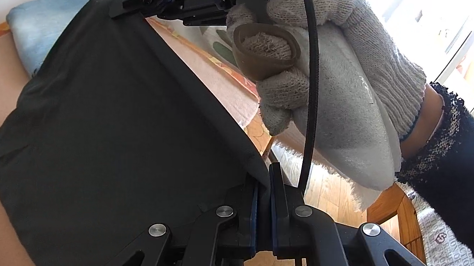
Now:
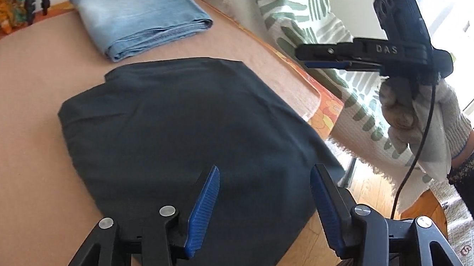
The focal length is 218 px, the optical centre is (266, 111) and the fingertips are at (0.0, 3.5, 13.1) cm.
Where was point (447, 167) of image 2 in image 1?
[394, 158]
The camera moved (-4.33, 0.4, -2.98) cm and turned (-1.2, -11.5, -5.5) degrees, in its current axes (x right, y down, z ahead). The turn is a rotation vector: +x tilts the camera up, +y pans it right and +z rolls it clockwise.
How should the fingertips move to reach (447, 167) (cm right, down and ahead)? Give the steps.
In image 1: (394, 158)
Lens distortion: too large to triangulate
Depth: about 18.7 cm
Right of the camera: about 21.9 cm
Down from the camera: about 6.8 cm
From the fingertips = (right, down, depth) - fingertips = (21.9, 6.8, 18.7) - (0.0, 3.5, 13.1) = (21.9, 3.3, 5.6) cm
Would the fingertips close on that exact spot? no
